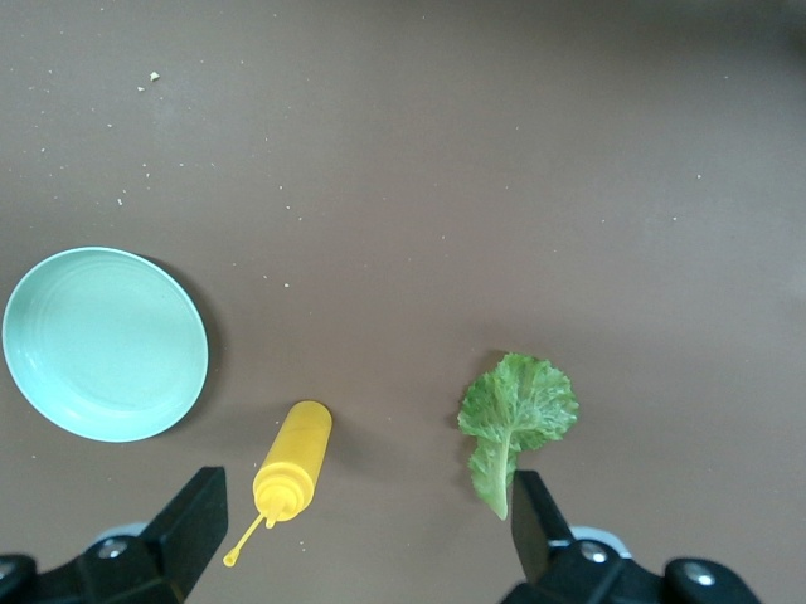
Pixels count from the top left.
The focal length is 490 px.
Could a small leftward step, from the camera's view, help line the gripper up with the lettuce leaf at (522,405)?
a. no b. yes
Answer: a.
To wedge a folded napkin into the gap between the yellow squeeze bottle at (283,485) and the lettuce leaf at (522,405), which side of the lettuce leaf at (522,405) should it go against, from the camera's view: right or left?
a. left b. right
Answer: a.
